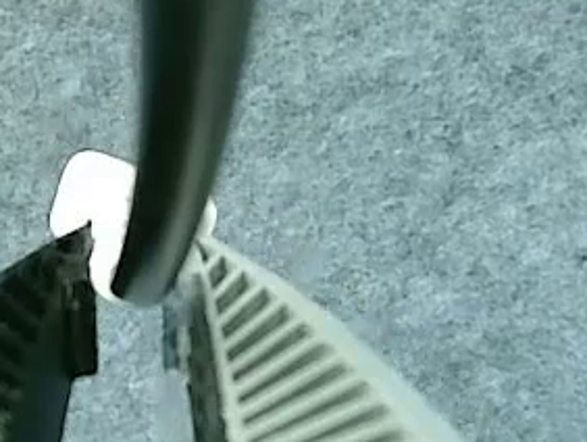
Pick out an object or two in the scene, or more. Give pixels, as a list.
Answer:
- small white two-prong plug (98, 205)

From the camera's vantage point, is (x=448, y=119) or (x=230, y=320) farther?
(x=448, y=119)

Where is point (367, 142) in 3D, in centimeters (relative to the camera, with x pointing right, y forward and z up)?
(1.9, 24.8, 2.0)

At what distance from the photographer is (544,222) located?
26.1 centimetres

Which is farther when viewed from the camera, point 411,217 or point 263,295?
point 411,217

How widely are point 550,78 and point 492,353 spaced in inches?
2.98

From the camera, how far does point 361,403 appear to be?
98 millimetres

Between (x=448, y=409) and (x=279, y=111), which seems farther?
(x=448, y=409)

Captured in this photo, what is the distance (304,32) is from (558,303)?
0.100 metres

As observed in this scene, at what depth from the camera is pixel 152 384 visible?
259 mm

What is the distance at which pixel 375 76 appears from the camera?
0.244m

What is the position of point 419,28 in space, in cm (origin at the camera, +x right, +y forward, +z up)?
(3.2, 24.1, 4.9)

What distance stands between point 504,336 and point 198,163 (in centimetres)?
19.7

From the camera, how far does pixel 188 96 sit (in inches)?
2.99

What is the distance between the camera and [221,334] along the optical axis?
10.9cm

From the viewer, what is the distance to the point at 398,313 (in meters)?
0.264

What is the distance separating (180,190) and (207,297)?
0.027 meters

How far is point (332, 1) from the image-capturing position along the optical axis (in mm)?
236
